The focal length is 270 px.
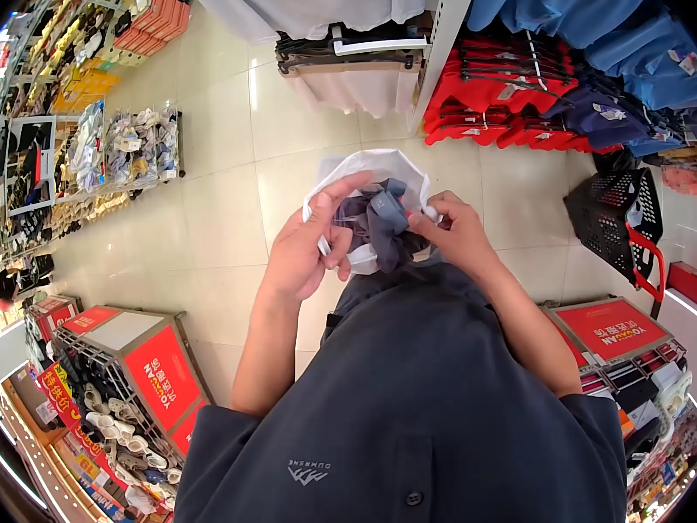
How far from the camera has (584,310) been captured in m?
1.041

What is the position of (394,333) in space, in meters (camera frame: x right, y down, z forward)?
(0.052, 0.082, 0.296)

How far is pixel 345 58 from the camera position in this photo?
44.9cm

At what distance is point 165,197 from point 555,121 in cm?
227.9

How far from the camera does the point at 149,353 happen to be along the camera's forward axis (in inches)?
53.31

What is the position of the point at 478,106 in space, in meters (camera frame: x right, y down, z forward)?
(0.358, -0.421, 0.581)

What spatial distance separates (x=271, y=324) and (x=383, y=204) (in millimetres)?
233

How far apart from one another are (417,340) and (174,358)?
6.153ft

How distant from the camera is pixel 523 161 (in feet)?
3.596

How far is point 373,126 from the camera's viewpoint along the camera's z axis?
117.8 centimetres

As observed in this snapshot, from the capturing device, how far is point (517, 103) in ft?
1.706

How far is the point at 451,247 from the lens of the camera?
309mm

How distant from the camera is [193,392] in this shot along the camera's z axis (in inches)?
62.46

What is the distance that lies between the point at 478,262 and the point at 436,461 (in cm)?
22.7

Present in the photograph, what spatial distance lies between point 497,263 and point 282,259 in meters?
0.251

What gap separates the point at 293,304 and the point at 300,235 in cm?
8.9

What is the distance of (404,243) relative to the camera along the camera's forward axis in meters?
0.408

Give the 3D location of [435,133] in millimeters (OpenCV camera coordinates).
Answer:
(328, -482, 891)
